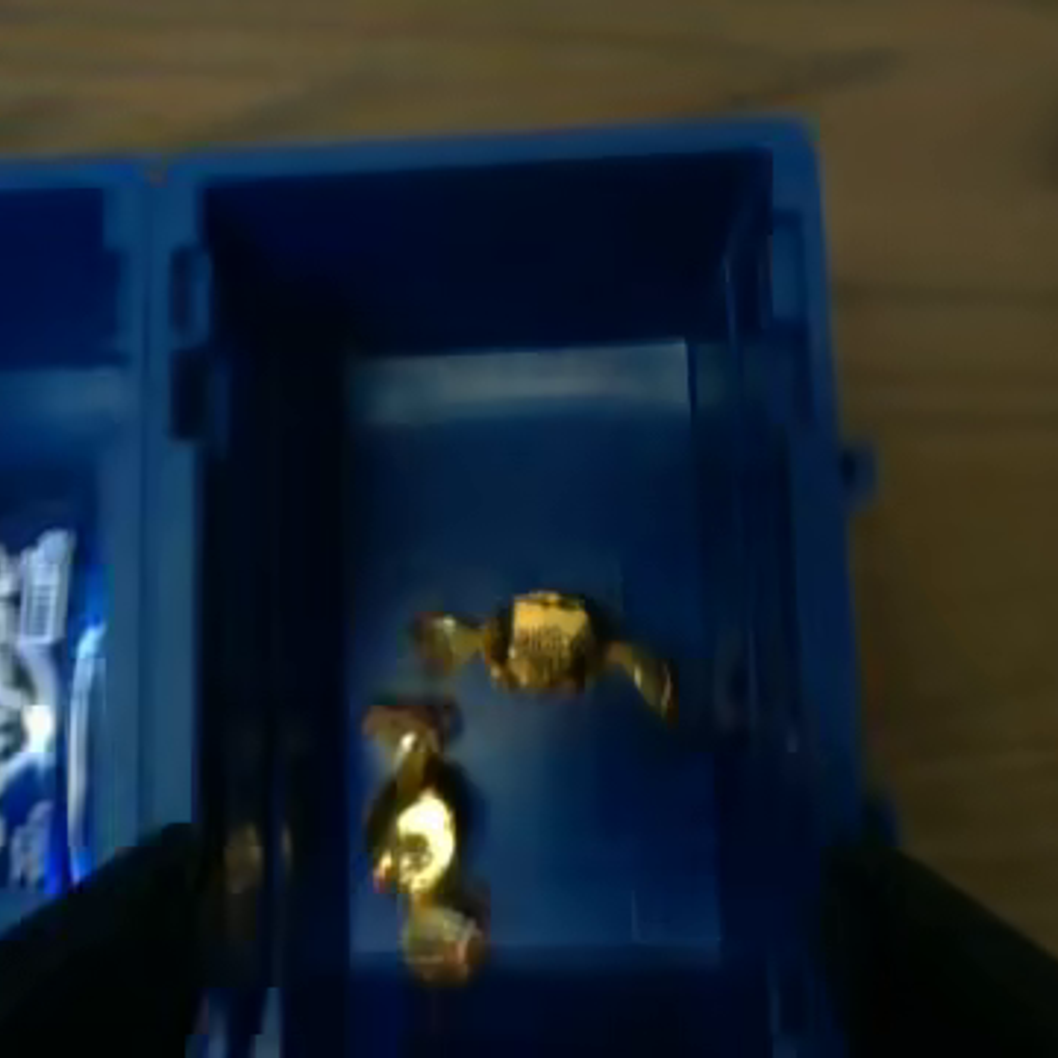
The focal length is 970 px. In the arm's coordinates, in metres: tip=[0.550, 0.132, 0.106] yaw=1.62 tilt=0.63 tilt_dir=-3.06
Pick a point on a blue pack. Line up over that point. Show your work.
Blue pack: pixel (4, 650)
Going straight down, the gripper lands at: (549, 748)
Error right in the image ~ -0.105 m
Error up in the image ~ 0.017 m
Image right, in the arm's axes = (cos(yaw), sin(yaw)) = (cos(1.62), sin(1.62)) = (-0.049, 0.999)
Image up, in the arm's axes = (-sin(yaw), cos(yaw)) = (-0.999, -0.049)
Move = error right * image right + error up * image up = -0.105 * (-0.049, 0.999) + 0.017 * (-0.999, -0.049) = (-0.012, -0.106) m
Target = tip + move = (0.550, 0.132) + (-0.012, -0.106) = (0.538, 0.026) m
Length of the move = sqrt((-0.012)**2 + (-0.106)**2) = 0.107 m
Lined up before the move (within 0.02 m)? 0.107 >= 0.02, so no
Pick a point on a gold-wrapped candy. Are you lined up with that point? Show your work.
Gold-wrapped candy: pixel (548, 645)
Going straight down, the gripper lands at: (549, 748)
Error right in the image ~ 0.000 m
Error up in the image ~ 0.021 m
Image right, in the arm's axes = (cos(yaw), sin(yaw)) = (cos(1.62), sin(1.62)) = (-0.049, 0.999)
Image up, in the arm's axes = (-sin(yaw), cos(yaw)) = (-0.999, -0.049)
Move = error right * image right + error up * image up = 0.000 * (-0.049, 0.999) + 0.021 * (-0.999, -0.049) = (-0.021, -0.001) m
Target = tip + move = (0.550, 0.132) + (-0.021, -0.001) = (0.529, 0.131) m
Length of the move = sqrt((-0.021)**2 + (-0.001)**2) = 0.021 m
Lined up (within 0.02 m)? 0.021 >= 0.02, so no
